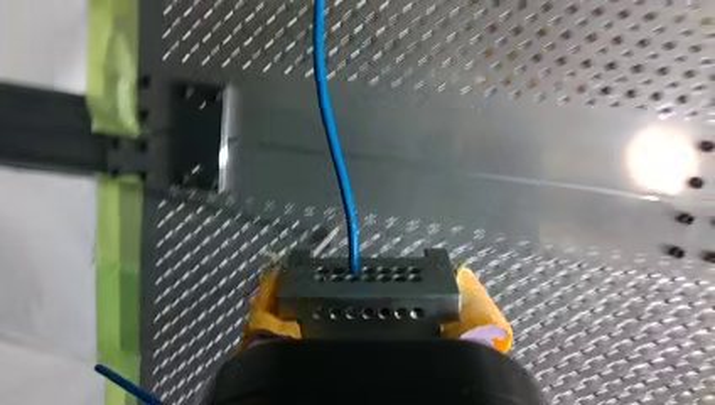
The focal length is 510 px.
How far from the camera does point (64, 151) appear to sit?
1.721 feet

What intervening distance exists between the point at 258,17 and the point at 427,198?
22.2 centimetres

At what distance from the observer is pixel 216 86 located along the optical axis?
1.551 ft

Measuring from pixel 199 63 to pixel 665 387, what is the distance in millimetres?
521

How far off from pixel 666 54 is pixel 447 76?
0.172 m

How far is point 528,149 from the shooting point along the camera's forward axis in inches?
17.34

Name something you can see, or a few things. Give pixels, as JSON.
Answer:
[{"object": "blue cable", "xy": [336, 159]}, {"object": "grey connector block", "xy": [368, 277]}]

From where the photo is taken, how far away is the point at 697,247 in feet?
1.420

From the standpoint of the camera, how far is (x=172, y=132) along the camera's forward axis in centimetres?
49.3

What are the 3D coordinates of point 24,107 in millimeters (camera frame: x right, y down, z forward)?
(-344, -112, 522)

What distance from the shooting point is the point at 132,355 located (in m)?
0.555

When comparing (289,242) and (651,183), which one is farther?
(289,242)

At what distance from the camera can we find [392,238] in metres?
0.479

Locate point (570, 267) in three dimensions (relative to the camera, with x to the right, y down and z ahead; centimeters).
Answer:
(18.9, 4.5, 45.6)

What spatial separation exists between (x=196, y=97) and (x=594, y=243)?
1.266ft

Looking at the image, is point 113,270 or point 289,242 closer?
point 289,242

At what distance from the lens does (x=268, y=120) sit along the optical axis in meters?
0.475

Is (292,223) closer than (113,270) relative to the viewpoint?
Yes
